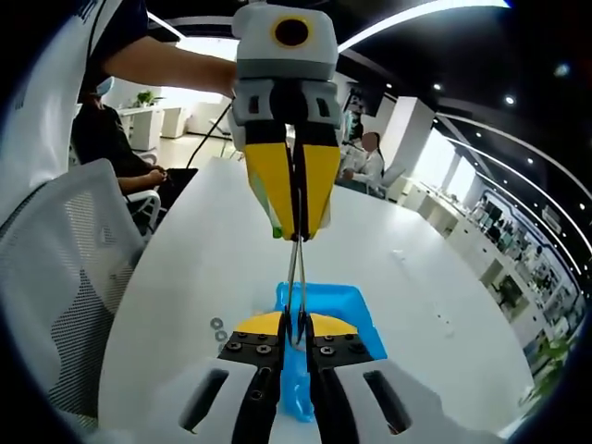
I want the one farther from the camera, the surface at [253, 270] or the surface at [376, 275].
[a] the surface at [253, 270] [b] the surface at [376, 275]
b
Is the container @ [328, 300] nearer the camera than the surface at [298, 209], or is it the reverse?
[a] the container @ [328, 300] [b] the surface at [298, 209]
b
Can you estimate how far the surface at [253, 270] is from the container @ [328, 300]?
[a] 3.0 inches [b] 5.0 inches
b
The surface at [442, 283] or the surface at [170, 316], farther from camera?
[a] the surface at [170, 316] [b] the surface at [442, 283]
b
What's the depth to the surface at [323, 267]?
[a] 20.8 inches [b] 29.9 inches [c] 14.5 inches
c
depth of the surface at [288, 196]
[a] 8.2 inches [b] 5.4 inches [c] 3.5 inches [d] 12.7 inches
c
